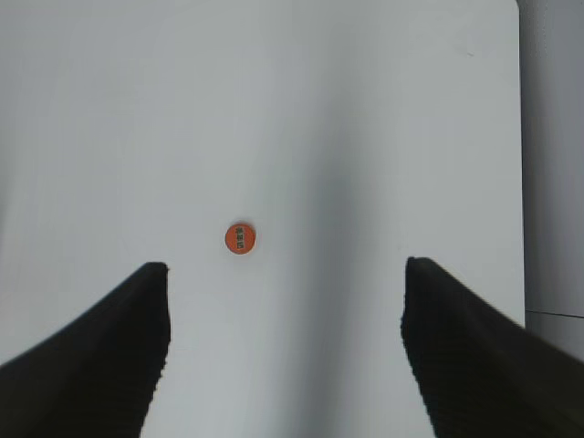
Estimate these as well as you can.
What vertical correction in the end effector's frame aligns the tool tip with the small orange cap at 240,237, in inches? 5.3 inches down.
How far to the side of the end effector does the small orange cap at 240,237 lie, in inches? 1.7 inches left.
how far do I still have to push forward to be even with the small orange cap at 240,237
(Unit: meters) Approx. 0.277 meters.
